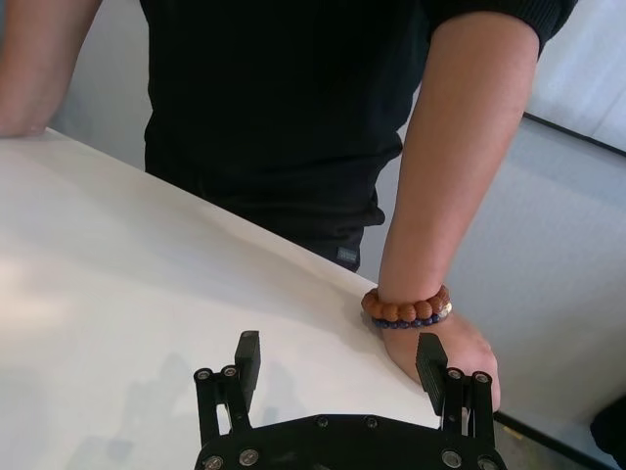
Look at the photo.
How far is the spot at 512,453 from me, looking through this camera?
1.339 m
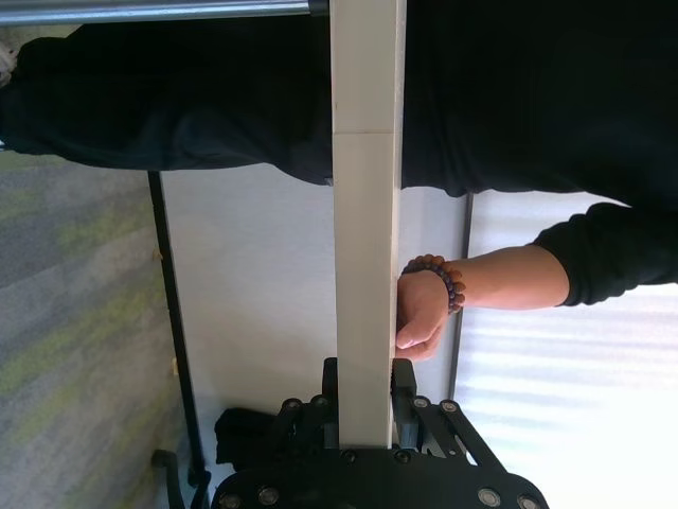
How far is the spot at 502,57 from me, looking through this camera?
0.526 m
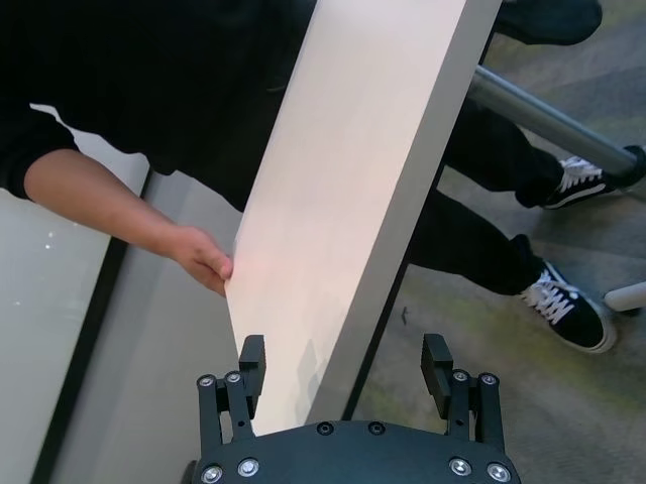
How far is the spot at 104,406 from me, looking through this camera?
1.322 m
